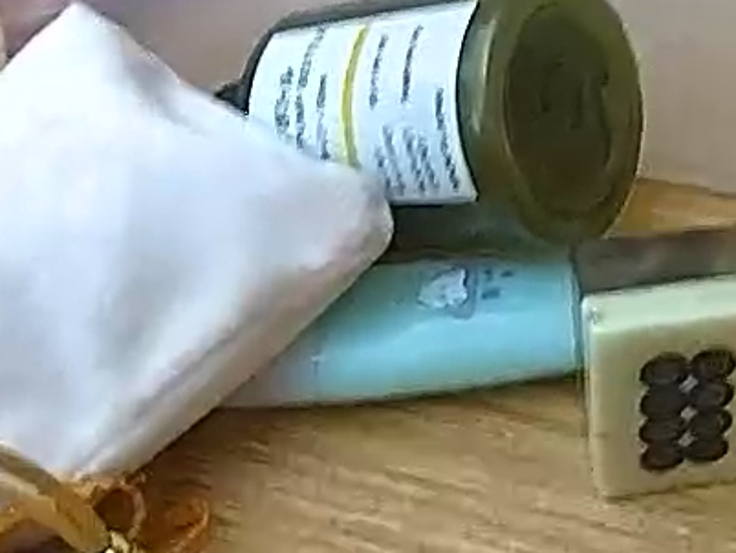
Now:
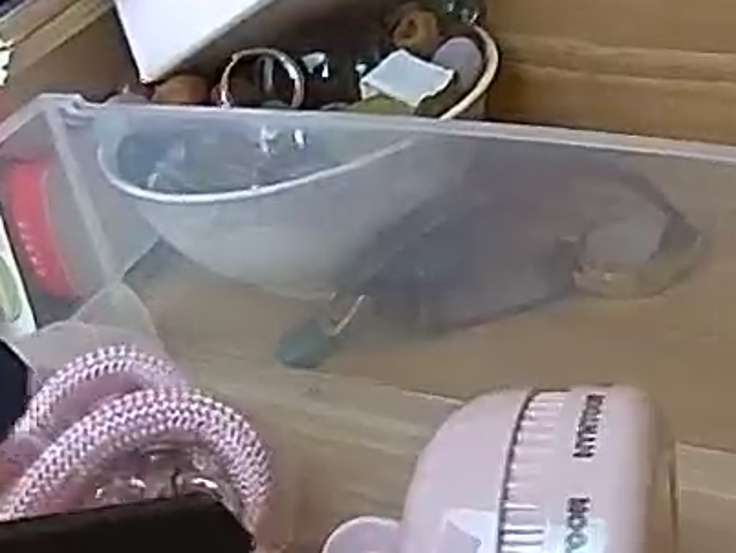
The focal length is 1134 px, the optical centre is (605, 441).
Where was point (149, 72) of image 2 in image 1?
out of view
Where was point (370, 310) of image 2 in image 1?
out of view
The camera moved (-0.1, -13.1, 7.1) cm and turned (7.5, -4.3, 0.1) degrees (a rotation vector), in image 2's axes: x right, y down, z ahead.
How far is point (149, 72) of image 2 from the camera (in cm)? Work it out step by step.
Match in image 1: out of view, so can't triangulate
Depth ≈ 26.7 cm
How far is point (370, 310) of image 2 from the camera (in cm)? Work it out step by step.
Match in image 1: out of view, so can't triangulate
Depth ≈ 26.1 cm
